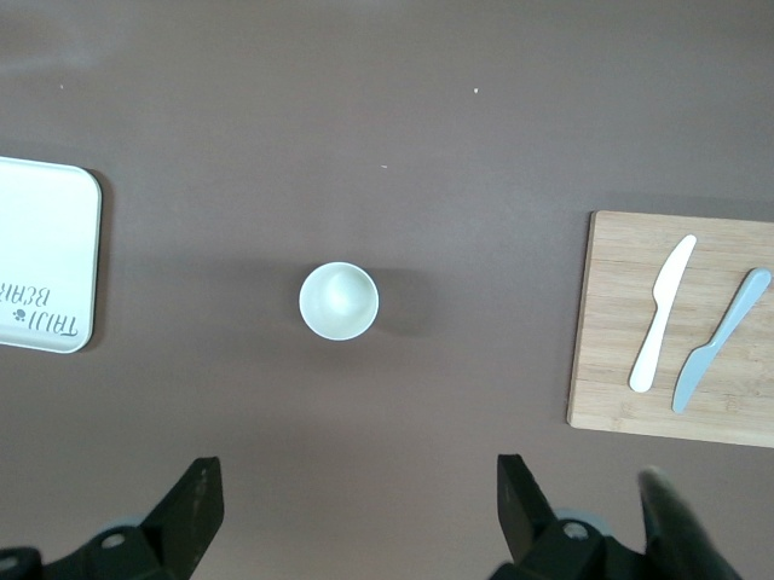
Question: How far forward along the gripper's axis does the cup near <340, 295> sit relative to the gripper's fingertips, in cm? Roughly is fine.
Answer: roughly 38 cm

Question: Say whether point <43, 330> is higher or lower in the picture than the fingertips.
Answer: higher

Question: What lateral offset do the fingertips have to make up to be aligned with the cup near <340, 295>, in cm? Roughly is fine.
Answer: left by 4 cm

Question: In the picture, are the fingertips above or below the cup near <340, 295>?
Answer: below

